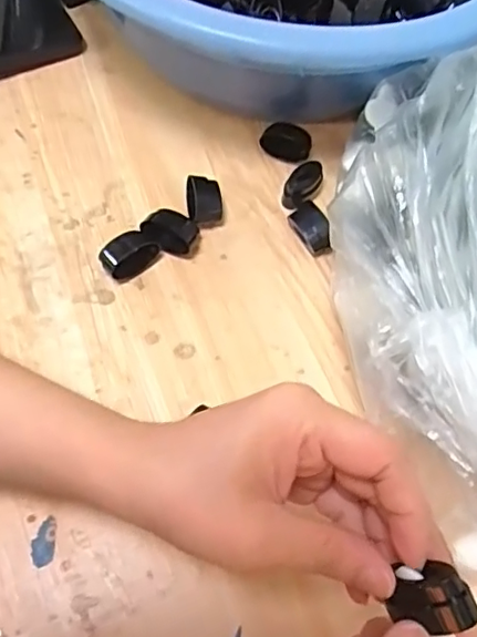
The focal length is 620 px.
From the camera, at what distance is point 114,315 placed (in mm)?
366

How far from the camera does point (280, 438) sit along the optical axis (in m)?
0.212

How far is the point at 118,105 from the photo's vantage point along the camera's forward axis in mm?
449

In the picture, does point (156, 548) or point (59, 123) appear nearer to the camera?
point (156, 548)

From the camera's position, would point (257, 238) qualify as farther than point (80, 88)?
No

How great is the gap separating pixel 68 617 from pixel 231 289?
0.652 ft

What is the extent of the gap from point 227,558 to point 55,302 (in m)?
0.203

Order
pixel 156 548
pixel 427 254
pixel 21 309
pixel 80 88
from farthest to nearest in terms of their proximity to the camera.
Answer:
pixel 80 88 → pixel 21 309 → pixel 156 548 → pixel 427 254

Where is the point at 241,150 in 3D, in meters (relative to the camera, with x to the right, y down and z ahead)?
(0.002, -0.120, 0.441)

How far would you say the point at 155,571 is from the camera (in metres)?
0.304

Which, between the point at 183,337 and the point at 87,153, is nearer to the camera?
the point at 183,337

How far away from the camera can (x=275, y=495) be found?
0.223 meters

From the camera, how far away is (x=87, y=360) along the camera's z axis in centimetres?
35.1

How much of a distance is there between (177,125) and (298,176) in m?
0.100

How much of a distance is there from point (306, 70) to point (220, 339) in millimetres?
172

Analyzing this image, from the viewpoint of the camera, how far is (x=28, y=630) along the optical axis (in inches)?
11.35

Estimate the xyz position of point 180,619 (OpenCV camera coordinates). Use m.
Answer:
(-0.028, 0.144, 0.295)

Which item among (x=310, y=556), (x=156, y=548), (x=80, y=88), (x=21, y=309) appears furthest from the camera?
(x=80, y=88)

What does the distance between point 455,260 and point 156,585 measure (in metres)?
0.208

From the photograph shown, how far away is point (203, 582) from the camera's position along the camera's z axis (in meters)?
0.303

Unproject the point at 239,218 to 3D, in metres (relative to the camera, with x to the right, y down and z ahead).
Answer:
(0.001, -0.066, 0.409)

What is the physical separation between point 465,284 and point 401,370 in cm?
5.3

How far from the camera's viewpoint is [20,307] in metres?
0.363
